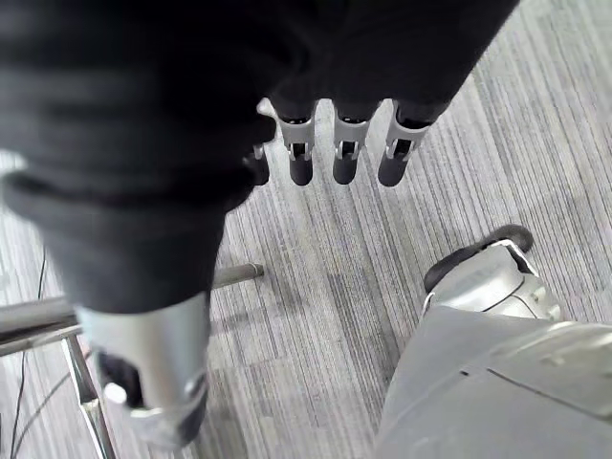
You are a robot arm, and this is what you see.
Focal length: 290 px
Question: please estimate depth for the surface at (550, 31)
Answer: It's about 46.8 cm away.

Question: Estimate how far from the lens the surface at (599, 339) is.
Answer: Roughly 14.4 cm from the viewpoint.

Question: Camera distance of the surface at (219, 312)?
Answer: Somewhere near 69.5 cm.

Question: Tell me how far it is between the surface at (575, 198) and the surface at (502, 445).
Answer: Estimated: 53.0 cm.

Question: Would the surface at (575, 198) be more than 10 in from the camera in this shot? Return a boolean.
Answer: true

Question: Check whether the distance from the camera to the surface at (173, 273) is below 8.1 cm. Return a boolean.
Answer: true

